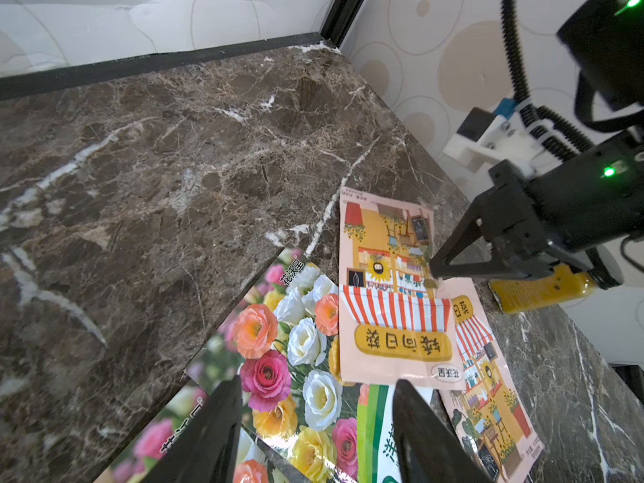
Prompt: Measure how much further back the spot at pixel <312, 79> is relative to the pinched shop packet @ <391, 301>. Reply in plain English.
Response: Depth-wise, the spot at pixel <312, 79> exceeds the pinched shop packet @ <391, 301> by 9.2 cm.

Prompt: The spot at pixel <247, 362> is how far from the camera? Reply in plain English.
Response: The range from the camera to the spot at pixel <247, 362> is 17.3 cm.

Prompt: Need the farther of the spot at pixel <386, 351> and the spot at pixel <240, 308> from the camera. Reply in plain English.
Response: Of the two, the spot at pixel <386, 351> and the spot at pixel <240, 308>, the farther is the spot at pixel <386, 351>.

